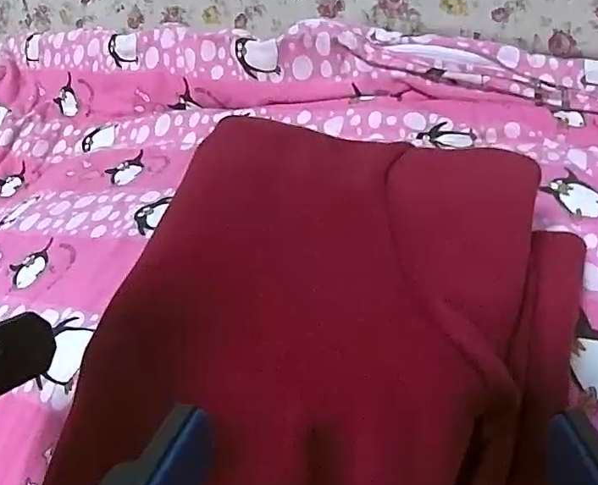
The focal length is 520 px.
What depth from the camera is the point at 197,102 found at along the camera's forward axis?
1.760 ft

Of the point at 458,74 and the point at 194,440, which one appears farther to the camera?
the point at 458,74

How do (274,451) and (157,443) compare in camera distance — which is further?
(274,451)

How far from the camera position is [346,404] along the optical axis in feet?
0.515

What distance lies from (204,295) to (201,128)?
1.088ft

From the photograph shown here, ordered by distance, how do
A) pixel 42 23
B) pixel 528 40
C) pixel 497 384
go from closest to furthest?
1. pixel 497 384
2. pixel 528 40
3. pixel 42 23

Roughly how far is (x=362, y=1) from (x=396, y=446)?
0.426 metres

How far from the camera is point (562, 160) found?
0.346 m

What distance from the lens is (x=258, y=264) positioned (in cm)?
21.8

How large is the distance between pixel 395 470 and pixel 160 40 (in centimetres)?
51.9

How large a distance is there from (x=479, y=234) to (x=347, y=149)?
9.6 cm

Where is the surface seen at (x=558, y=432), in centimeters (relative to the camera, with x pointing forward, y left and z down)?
(9.5, -5.4, 4.1)

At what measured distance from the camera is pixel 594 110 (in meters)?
0.377

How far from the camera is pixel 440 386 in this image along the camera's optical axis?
0.143 m

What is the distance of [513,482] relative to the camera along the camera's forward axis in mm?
157

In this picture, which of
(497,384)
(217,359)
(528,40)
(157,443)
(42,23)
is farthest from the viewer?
(42,23)

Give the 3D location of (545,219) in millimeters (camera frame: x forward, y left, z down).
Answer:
(292, -150, -15)

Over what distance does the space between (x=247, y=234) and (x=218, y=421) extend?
3.47 inches

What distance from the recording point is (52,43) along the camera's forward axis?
59.7 cm

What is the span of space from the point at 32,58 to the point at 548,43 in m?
0.632

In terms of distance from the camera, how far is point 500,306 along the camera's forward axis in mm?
164

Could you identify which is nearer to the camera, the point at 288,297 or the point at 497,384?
the point at 497,384

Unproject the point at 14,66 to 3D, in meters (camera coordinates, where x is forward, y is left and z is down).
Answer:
(0.629, 0.409, -0.250)
